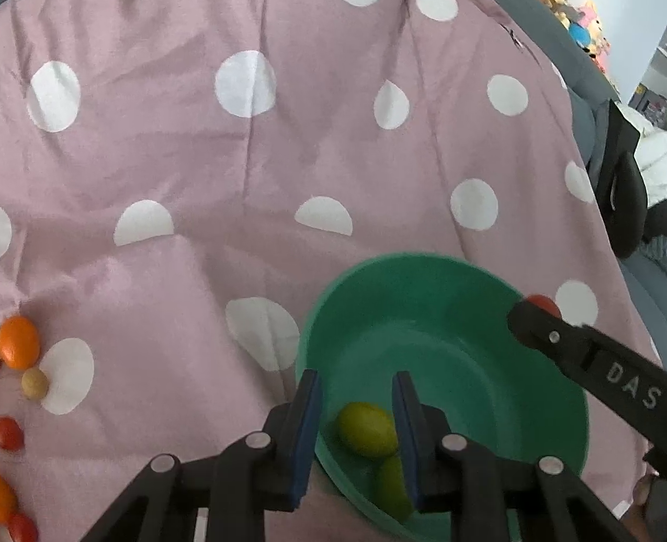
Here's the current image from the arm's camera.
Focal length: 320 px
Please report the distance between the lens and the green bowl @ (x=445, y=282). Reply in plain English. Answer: Seen from the camera, the green bowl @ (x=445, y=282) lies at a depth of 25.0 centimetres.
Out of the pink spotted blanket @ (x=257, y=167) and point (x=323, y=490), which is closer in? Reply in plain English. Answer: Between the pink spotted blanket @ (x=257, y=167) and point (x=323, y=490), the lens is nearest to point (x=323, y=490).
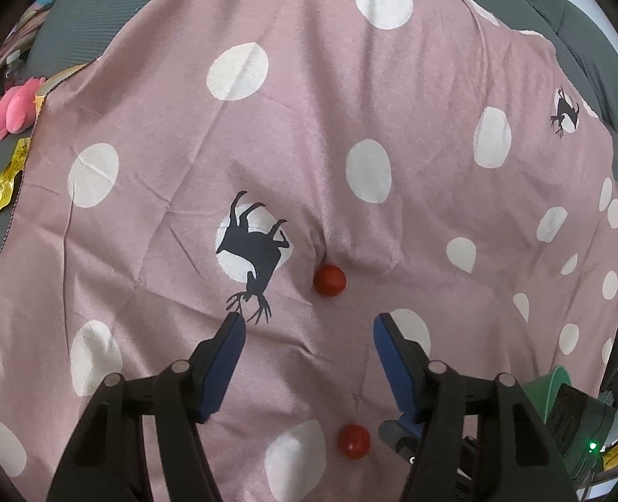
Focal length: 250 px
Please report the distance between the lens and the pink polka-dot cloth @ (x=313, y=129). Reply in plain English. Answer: Seen from the camera, the pink polka-dot cloth @ (x=313, y=129) lies at a depth of 19.9 centimetres.
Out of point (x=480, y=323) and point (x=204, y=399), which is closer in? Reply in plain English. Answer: Between point (x=480, y=323) and point (x=204, y=399), the lens is nearest to point (x=204, y=399).
